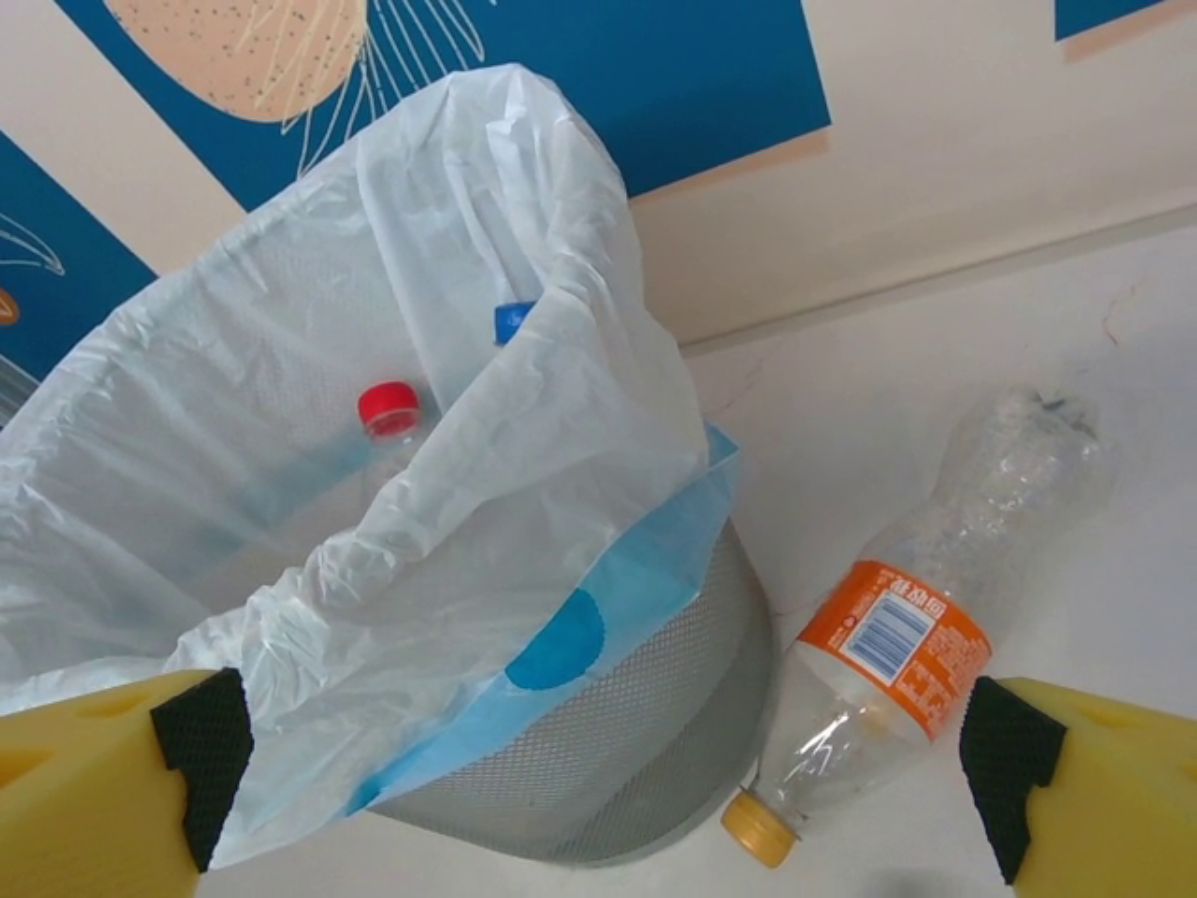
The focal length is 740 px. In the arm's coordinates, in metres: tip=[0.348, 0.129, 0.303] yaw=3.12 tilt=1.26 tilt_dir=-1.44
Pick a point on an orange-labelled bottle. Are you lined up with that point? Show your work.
Orange-labelled bottle: pixel (894, 637)
Spot straight below the gripper: below the image
Error right in the image ≈ 0.031 m
Error up in the image ≈ 0.115 m
Image right, in the arm's axes = (cos(yaw), sin(yaw)) = (cos(3.12), sin(3.12)) = (-1.000, 0.022)
Image up, in the arm's axes = (-sin(yaw), cos(yaw)) = (-0.022, -1.000)
Move = error right · image right + error up · image up = 0.031 · (-1.000, 0.022) + 0.115 · (-0.022, -1.000) = (-0.034, -0.114) m
Goal = tip + move = (0.348, 0.129) + (-0.034, -0.114) = (0.314, 0.015) m
Distance to move = √((-0.034)² + (-0.114)²) = 0.119 m
Lined up (within 0.02 m)? 0.119 ≥ 0.02, so no
